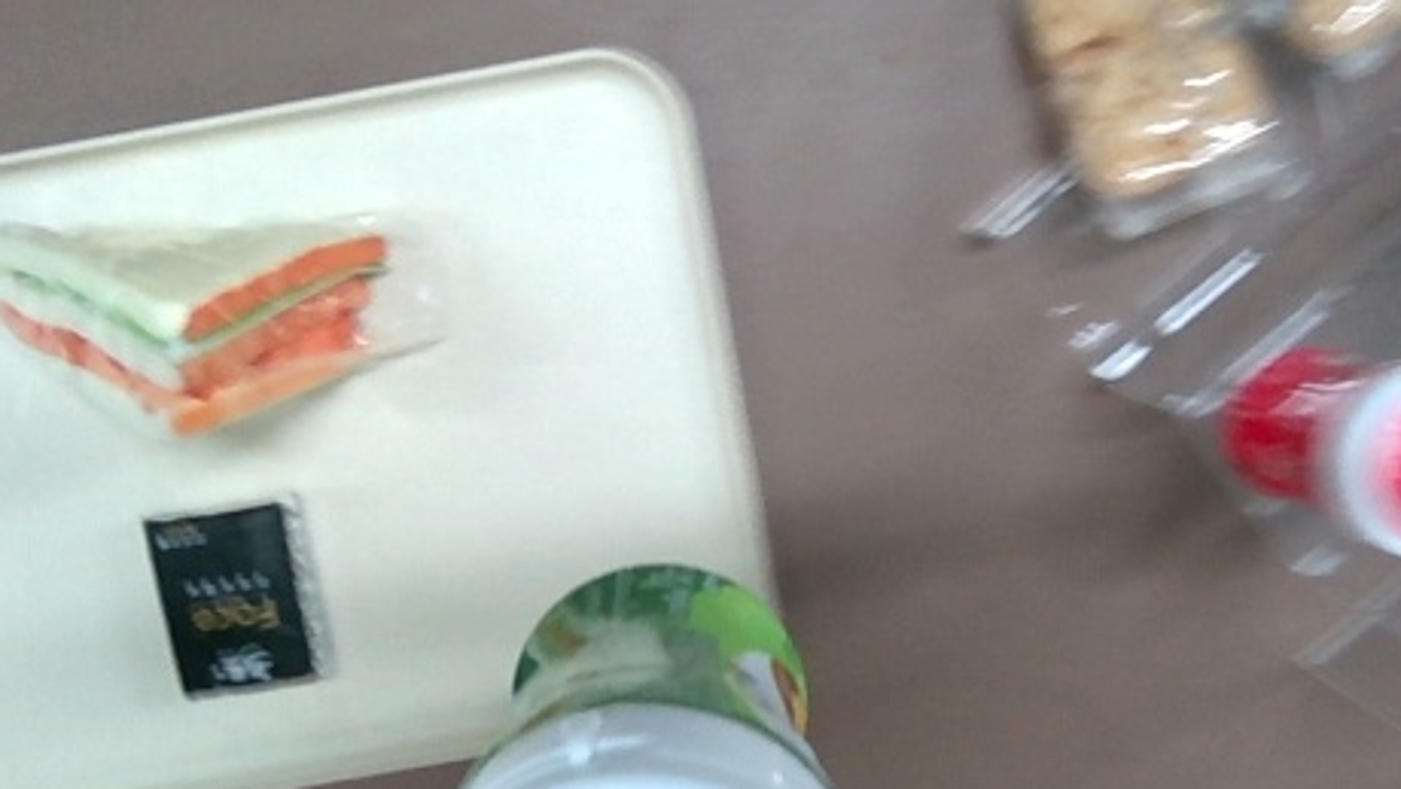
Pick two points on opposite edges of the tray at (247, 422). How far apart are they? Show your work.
True size: about 27.2 cm
Edges: (194, 124), (312, 781)
Apparent size = sqrt((312 - 194)^2 + (781 - 124)^2) = 668 px
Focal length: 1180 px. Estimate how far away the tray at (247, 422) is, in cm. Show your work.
Distance from the camera = focal length * true size / apparent size = 1180 * 27.2 / 668 = 48.0 cm
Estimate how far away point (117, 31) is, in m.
0.450
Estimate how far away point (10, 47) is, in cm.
45.0
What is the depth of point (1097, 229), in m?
0.471
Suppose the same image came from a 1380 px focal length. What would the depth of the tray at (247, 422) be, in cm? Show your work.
Distance from the camera = focal length * true size / apparent size = 1380 * 27.2 / 668 = 56.2 cm
